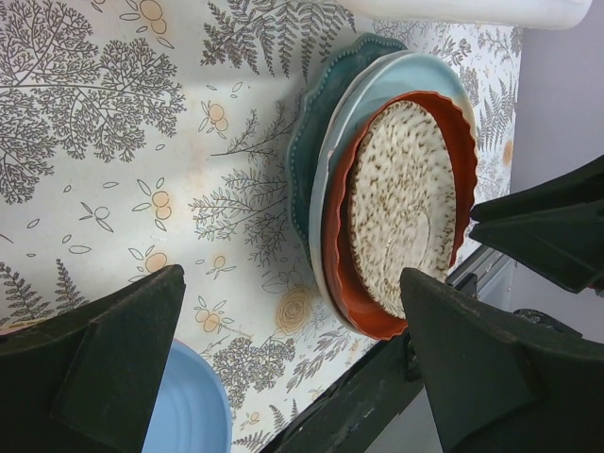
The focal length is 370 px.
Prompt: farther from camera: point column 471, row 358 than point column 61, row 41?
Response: No

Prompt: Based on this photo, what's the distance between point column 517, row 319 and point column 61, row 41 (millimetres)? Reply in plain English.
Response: A string stretched from point column 517, row 319 to point column 61, row 41 would measure 202 mm.

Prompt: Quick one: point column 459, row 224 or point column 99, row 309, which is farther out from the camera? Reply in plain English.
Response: Of point column 99, row 309 and point column 459, row 224, the camera is farther from point column 459, row 224.

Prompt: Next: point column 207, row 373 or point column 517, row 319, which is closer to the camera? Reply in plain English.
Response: In the depth comparison of point column 207, row 373 and point column 517, row 319, the closer one is point column 517, row 319.

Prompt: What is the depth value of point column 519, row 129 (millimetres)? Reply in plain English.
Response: The depth of point column 519, row 129 is 608 mm.

